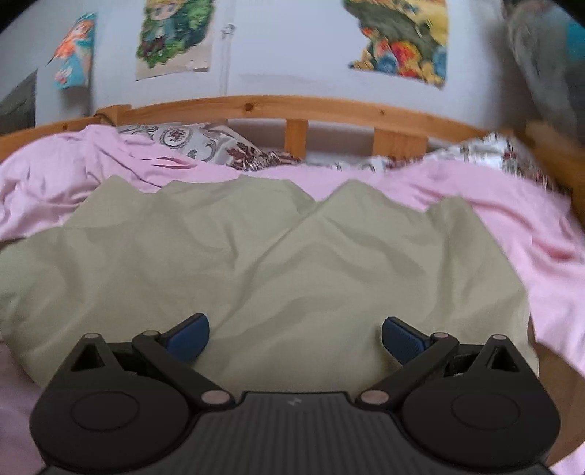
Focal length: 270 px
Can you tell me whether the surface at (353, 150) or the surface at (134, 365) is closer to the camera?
The surface at (134, 365).
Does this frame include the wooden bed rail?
Yes.
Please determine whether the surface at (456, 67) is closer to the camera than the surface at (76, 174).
No.
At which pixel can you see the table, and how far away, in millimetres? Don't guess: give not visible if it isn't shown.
not visible
